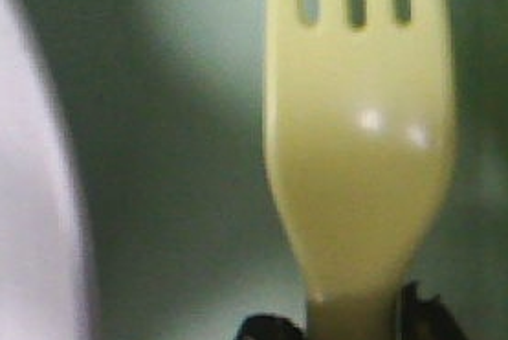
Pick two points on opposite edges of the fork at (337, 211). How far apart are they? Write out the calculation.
Physical span ≈ 1.9 cm
Opposite edges: (279, 211), (435, 211)
Span in pixels = 435 - 279 = 156 px
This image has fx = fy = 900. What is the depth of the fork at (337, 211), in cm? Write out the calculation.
Depth = focal length · physical span / span in pixels = 900 · 1.9 / 156 = 11.0 cm
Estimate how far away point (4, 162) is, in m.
0.129
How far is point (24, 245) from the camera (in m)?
0.130
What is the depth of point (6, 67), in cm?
11.6
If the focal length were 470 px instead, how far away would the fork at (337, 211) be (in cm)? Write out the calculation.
Depth = focal length · physical span / span in pixels = 470 · 1.9 / 156 = 5.7 cm
